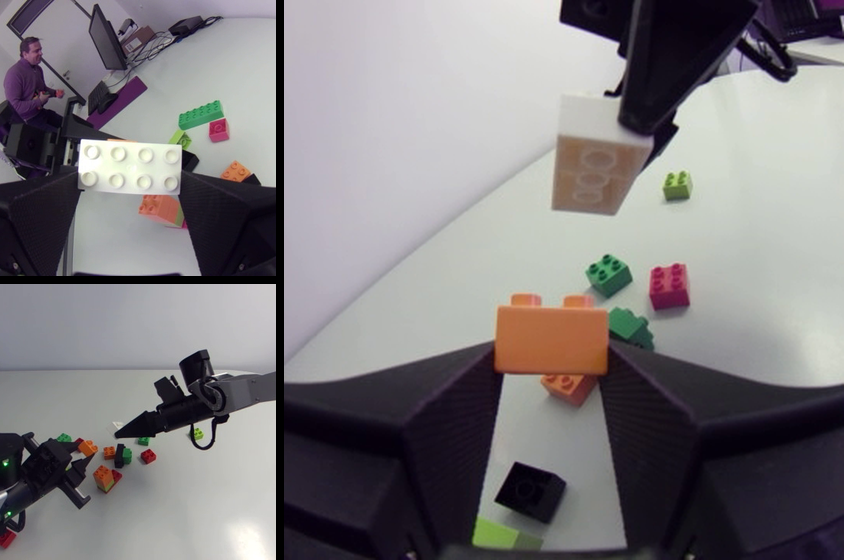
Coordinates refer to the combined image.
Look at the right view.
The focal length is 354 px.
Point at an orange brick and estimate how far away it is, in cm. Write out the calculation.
Pixel: (551, 338)
Endpoints: (497, 333), (608, 336)
Size in the image = sqrt((608 - 497)^2 + (336 - 333)^2) = 111 px
Actual size: about 3.4 cm
Depth = focal length * actual size / size in the image = 354 * 3.4 / 111 = 10.8 cm
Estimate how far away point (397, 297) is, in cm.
52.4
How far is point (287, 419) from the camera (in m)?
0.04
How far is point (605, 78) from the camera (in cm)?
87.7
